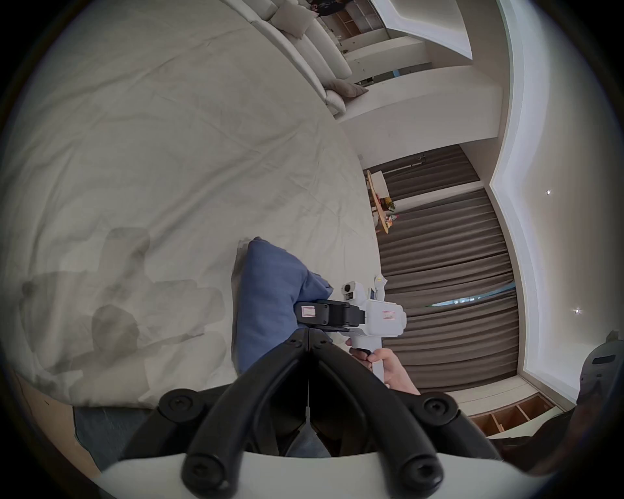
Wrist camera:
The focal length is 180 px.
Tell me the distance from the camera to the spot at (405,191). Give it in m.
Answer:
3.13 m
The spot at (362,104) further away than the spot at (218,214)?
Answer:
yes
How far apart, point to point, are the spot at (405,191) and the spot at (362,104) in m?
Answer:
2.10 m
Is the gap between the camera and the spot at (349,223) smaller than 0.79 m?
Answer:
yes
